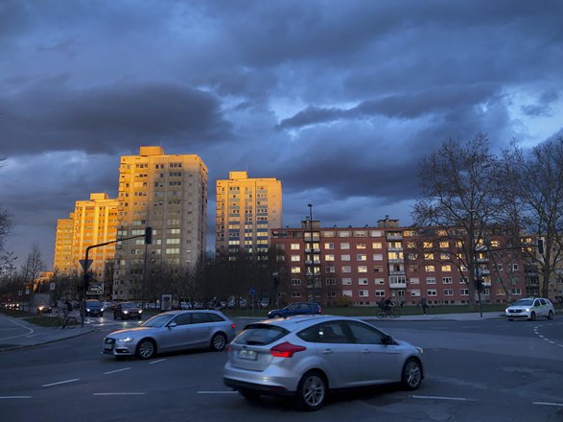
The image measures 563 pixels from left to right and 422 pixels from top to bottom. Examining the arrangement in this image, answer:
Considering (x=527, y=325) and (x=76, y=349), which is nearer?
(x=76, y=349)

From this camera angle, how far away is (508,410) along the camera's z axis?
730 cm

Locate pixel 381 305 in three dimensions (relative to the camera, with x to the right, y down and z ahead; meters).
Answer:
(8.30, 7.87, 38.87)

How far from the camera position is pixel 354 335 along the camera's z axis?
8.24 meters

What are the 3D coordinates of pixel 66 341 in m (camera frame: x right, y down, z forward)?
(-10.18, 6.21, 22.08)

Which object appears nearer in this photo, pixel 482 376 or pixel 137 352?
pixel 482 376

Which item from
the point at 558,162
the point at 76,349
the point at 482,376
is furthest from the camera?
the point at 558,162

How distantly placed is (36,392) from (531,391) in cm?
954

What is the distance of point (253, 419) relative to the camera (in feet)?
22.3

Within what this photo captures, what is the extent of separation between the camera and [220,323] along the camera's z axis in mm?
16352

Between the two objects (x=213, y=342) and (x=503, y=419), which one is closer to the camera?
(x=503, y=419)

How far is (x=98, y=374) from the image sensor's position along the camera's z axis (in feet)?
38.0

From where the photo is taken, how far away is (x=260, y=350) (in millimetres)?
7459

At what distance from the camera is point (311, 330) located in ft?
25.6

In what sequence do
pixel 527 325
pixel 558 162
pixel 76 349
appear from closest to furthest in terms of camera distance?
pixel 76 349 → pixel 527 325 → pixel 558 162

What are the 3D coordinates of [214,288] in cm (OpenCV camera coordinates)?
(-957, 1102, 6647)

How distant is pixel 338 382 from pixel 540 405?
334 centimetres

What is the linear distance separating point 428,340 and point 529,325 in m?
12.5

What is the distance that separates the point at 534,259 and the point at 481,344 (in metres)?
41.3

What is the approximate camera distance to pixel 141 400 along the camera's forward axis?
8226mm

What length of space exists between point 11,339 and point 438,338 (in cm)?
1996

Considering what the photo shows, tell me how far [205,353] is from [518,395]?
996 centimetres

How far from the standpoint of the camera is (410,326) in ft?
93.0
